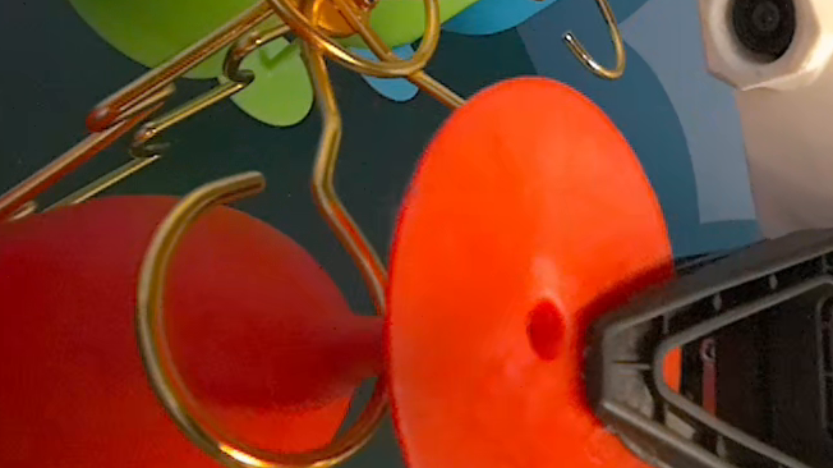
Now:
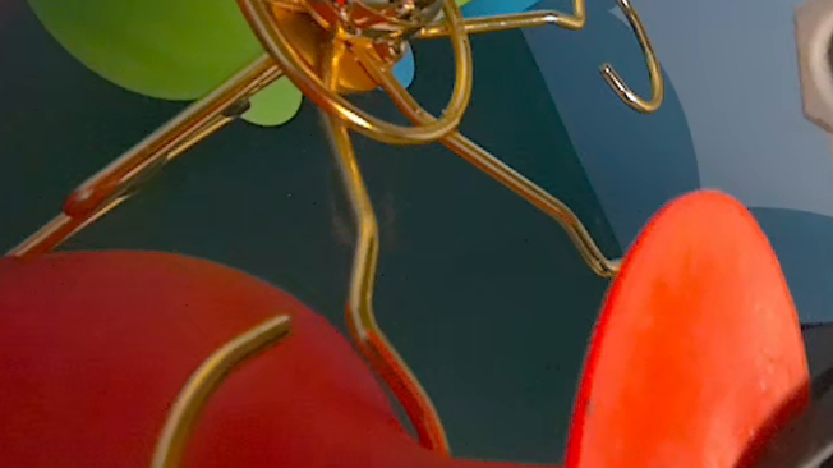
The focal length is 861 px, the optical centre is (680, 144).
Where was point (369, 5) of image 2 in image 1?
out of view
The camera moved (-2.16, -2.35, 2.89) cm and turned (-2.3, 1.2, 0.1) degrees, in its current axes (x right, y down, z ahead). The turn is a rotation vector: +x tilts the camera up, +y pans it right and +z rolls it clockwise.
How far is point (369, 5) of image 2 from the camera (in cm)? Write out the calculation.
In image 1: out of view, so can't triangulate
Estimated depth ≈ 19.1 cm
